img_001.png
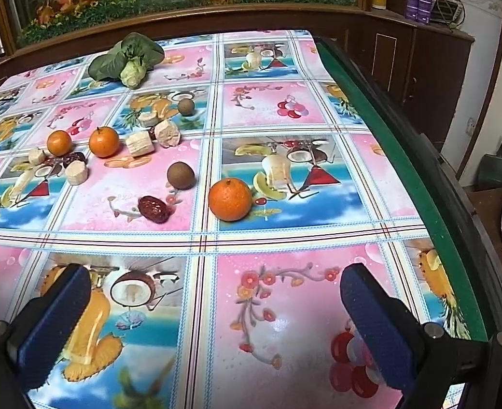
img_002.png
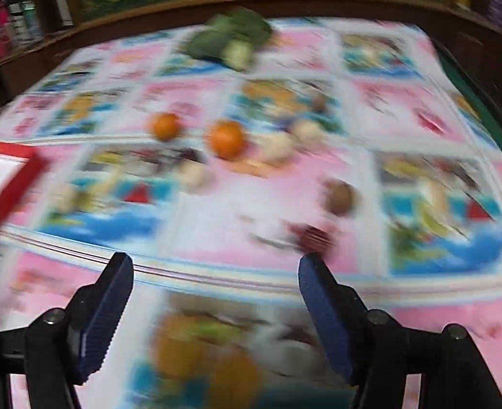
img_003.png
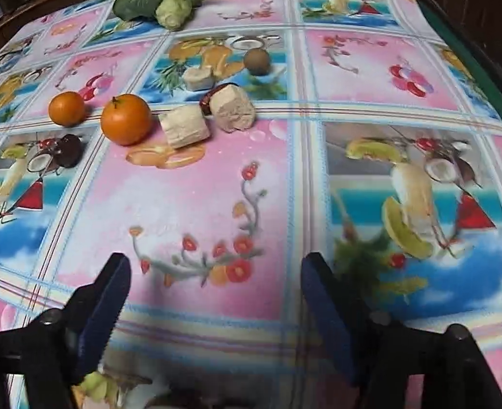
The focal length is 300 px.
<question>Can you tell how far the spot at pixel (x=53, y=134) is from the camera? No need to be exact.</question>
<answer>21 centimeters from the camera.</answer>
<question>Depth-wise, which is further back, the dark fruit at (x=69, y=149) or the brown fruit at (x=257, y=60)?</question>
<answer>The brown fruit sits farther back.</answer>
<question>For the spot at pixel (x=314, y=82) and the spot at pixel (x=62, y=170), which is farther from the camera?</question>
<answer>I'd go with the spot at pixel (x=314, y=82).</answer>
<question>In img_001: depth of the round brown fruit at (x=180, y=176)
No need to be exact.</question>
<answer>That's 25 centimeters.</answer>
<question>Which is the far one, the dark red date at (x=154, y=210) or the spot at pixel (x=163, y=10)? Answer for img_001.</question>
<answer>The spot at pixel (x=163, y=10) is the farther one.</answer>
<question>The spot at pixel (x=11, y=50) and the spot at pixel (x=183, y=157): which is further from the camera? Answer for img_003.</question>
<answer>I'd go with the spot at pixel (x=11, y=50).</answer>
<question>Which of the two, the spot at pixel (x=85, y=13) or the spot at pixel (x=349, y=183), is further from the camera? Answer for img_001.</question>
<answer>I think the spot at pixel (x=85, y=13).</answer>
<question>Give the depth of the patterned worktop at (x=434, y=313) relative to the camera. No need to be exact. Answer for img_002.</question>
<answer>Maybe 15 centimeters.</answer>
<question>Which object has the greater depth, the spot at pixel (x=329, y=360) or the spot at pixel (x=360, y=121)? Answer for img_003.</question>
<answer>The spot at pixel (x=360, y=121).</answer>
